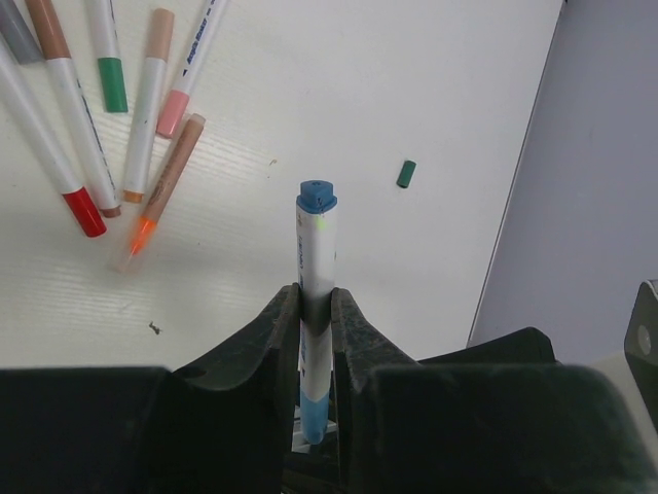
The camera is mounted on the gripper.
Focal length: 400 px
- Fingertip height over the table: 17.8cm
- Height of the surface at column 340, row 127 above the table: 0.0cm
